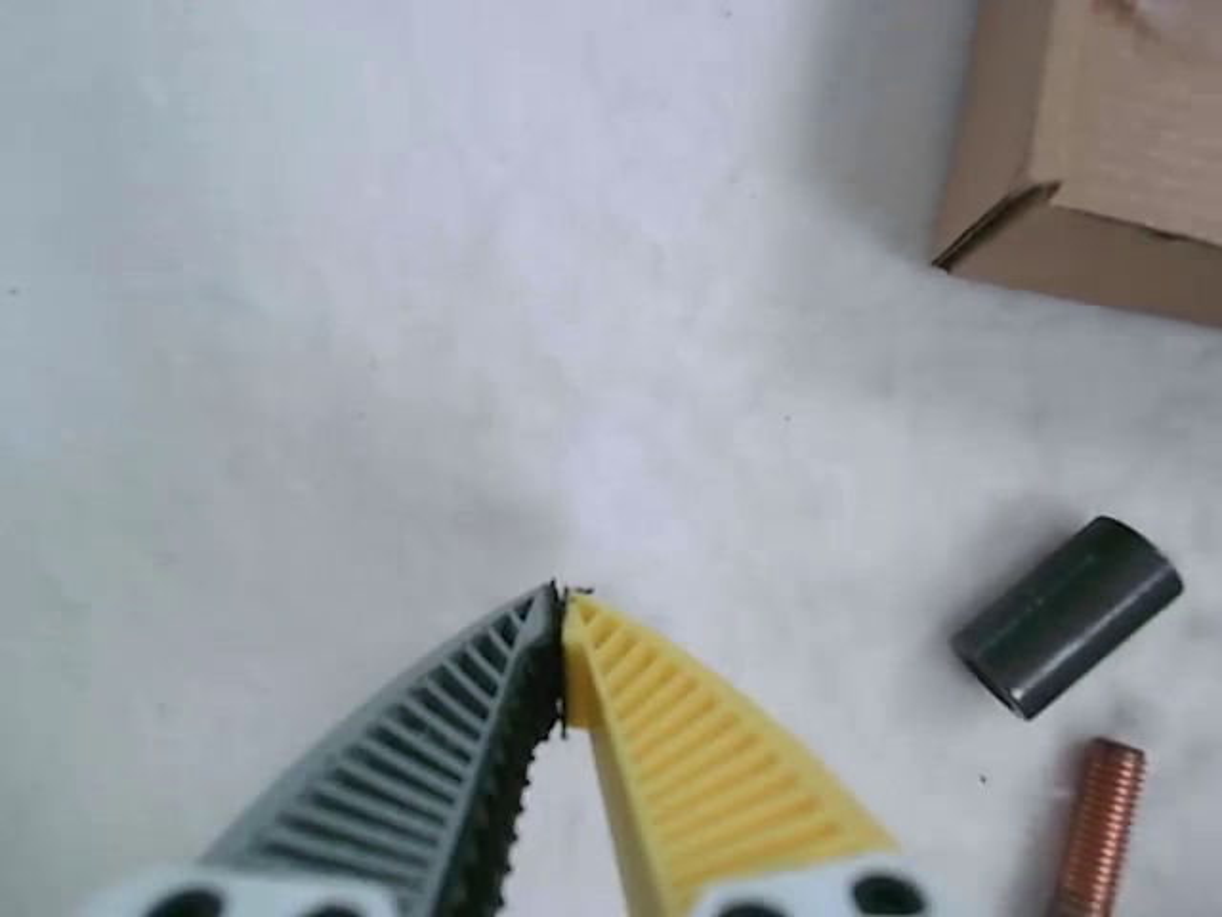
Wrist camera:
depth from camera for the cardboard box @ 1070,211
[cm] 12 cm
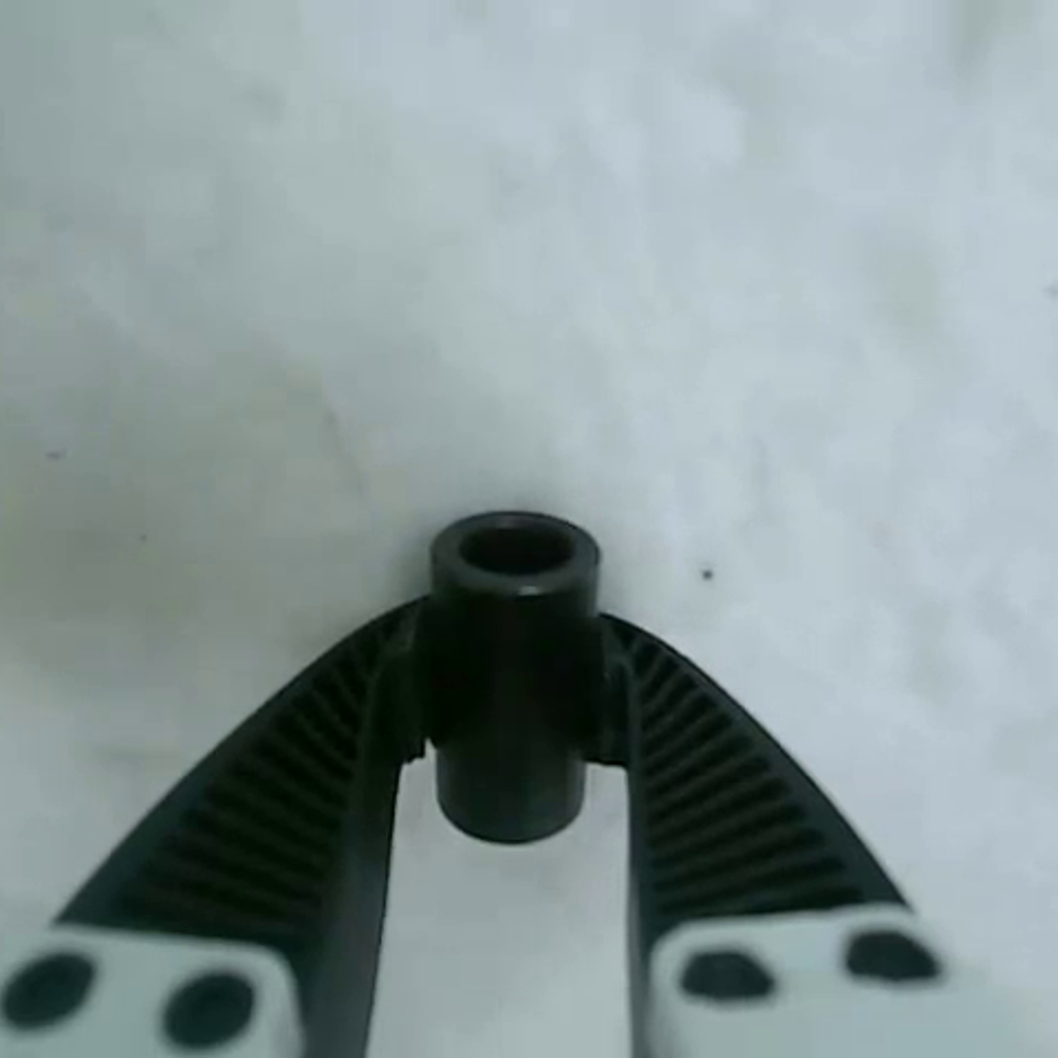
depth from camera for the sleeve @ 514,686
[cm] 11 cm
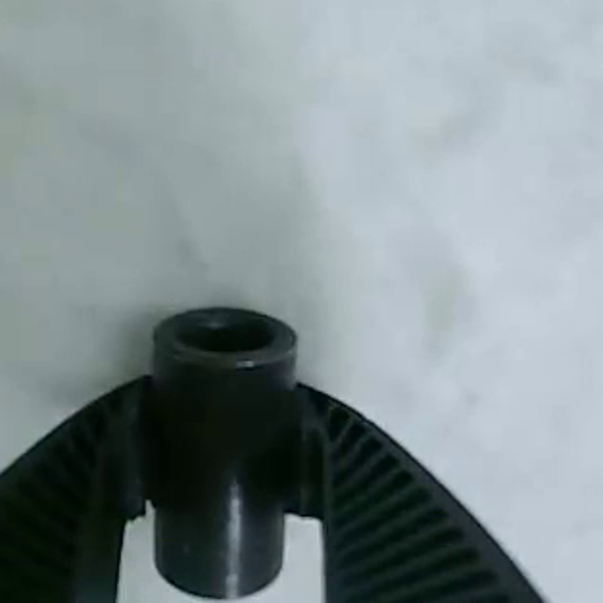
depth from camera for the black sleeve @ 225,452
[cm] 12 cm
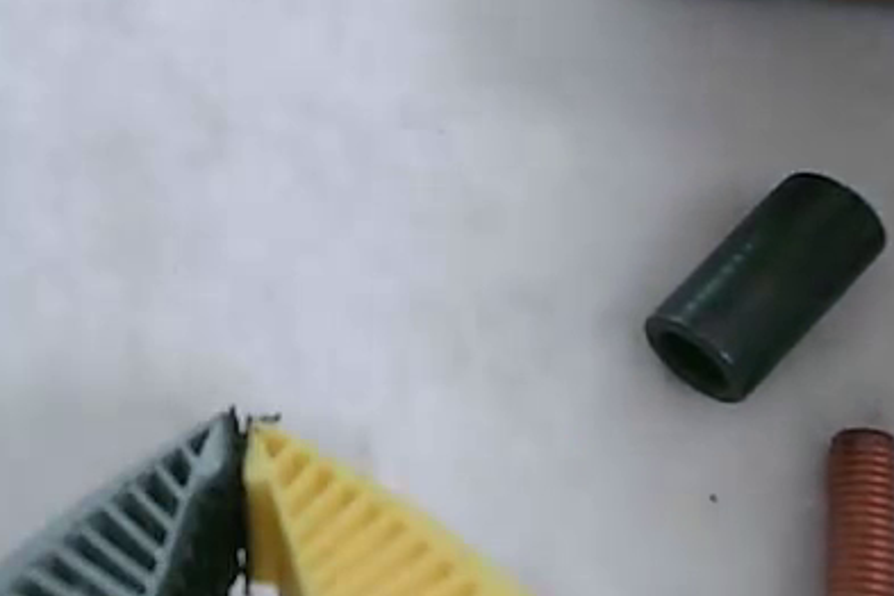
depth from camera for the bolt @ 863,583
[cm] 14 cm
